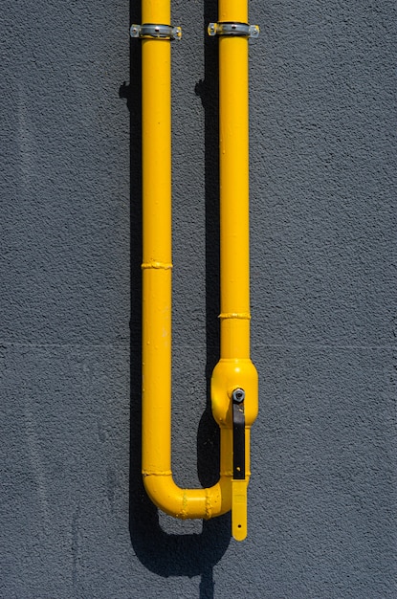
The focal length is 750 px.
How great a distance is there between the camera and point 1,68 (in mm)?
2500

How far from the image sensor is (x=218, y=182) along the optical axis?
2529 mm

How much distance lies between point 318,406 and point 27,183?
1227mm

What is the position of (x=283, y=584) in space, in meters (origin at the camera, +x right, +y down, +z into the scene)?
(0.28, 0.94, 2.48)

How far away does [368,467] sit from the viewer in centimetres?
252

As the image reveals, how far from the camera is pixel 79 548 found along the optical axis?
2.44m

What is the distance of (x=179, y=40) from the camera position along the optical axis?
2533mm

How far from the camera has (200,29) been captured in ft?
8.31

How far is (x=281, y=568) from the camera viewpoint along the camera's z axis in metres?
2.48

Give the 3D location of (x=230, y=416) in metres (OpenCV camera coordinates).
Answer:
(0.10, 0.36, 2.31)

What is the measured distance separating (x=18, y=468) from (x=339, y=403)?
3.56 ft

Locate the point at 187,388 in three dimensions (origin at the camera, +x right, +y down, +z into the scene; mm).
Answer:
(-35, 295, 2492)

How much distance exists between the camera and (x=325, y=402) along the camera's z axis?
8.27 feet

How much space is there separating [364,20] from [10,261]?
147 centimetres

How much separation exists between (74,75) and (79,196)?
0.41 metres

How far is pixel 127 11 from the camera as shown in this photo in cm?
252

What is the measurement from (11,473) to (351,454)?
3.70 ft

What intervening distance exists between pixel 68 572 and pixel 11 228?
1.14 m
